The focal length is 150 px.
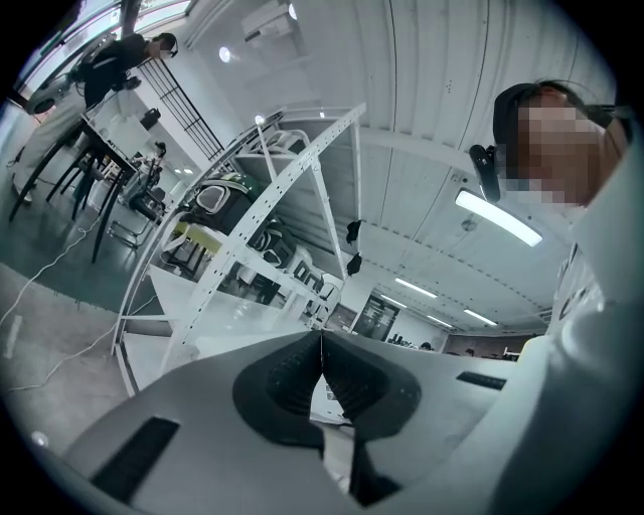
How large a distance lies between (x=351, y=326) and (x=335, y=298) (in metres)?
2.29

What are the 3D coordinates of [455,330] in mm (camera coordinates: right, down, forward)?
(4747, 2612, 3997)

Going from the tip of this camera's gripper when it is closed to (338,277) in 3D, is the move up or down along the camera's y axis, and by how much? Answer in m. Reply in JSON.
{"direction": "down", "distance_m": 0.233}

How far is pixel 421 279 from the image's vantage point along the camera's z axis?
3.83m

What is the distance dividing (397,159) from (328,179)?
3.858 feet

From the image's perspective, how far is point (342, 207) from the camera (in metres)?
1.37

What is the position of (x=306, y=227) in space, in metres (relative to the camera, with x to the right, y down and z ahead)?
(-0.111, -0.226, 1.177)

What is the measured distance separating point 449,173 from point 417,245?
5.622 feet

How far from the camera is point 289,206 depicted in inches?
39.30

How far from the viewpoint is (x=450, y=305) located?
3774 millimetres

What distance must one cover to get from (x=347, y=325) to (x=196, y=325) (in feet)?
16.47

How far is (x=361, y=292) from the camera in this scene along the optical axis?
4.84 m

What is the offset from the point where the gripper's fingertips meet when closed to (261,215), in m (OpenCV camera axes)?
(-0.180, -0.172, 0.306)

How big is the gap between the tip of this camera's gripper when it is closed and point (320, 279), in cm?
145.1

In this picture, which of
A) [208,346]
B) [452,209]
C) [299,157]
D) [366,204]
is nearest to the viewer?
[208,346]

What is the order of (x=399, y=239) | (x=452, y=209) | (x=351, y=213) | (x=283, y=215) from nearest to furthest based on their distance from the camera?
(x=283, y=215), (x=351, y=213), (x=452, y=209), (x=399, y=239)

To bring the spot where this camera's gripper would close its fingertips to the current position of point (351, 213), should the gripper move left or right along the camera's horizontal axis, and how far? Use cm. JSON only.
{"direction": "right", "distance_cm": 28.3}

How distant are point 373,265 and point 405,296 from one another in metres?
1.50

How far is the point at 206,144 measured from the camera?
3.71 m

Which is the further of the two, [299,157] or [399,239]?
[399,239]

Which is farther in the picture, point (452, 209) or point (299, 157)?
point (452, 209)

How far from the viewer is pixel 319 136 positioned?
19.70 inches

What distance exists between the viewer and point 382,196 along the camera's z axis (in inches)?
90.22

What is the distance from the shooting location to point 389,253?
3694 millimetres

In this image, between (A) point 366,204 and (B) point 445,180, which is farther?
(A) point 366,204

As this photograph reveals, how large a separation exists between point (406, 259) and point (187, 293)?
3985 mm

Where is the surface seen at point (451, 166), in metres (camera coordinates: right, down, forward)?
(1.465, -1.012, 1.240)
